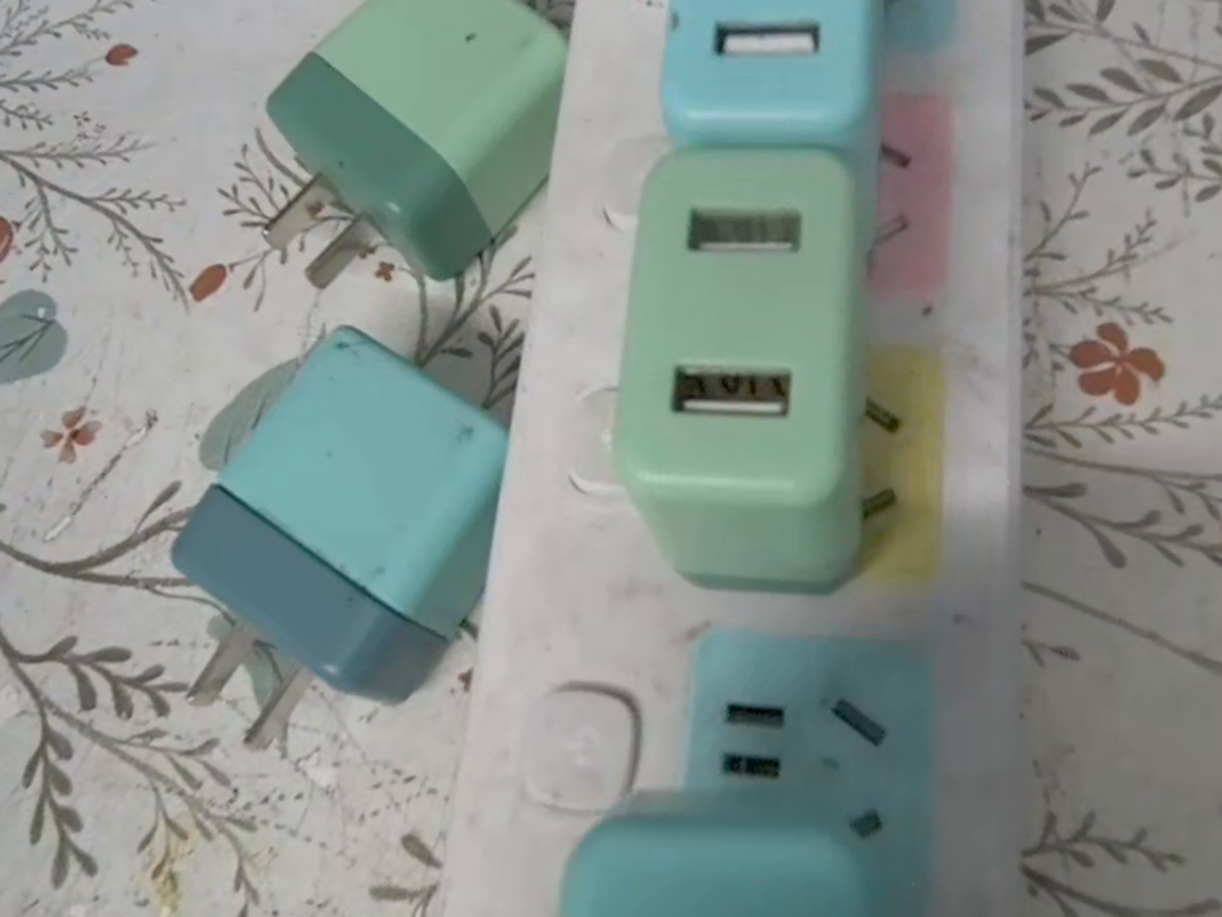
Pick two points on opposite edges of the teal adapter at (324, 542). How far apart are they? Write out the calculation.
Physical size ≈ 4.4 cm
Edges: (221, 472), (453, 631)
Apparent size = √((453 - 221)² + (631 - 472)²) = 281 px
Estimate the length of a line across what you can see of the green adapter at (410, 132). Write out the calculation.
Physical size ≈ 4.6 cm
Edges: (318, 44), (507, 224)
Apparent size = √((507 - 318)² + (224 - 44)²) = 261 px
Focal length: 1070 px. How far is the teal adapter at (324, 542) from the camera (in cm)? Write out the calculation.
Depth = focal length · physical size / apparent size = 1070 · 4.4 / 281 = 16.8 cm
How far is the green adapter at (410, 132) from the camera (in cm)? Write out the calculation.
Depth = focal length · physical size / apparent size = 1070 · 4.6 / 261 = 18.9 cm
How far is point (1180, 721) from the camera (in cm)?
16.8
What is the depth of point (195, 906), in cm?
17.8
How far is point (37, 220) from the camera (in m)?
0.225
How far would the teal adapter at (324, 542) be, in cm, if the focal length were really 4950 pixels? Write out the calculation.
Depth = focal length · physical size / apparent size = 4950 · 4.4 / 281 = 77.5 cm
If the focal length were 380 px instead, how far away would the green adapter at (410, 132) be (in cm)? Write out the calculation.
Depth = focal length · physical size / apparent size = 380 · 4.6 / 261 = 6.7 cm
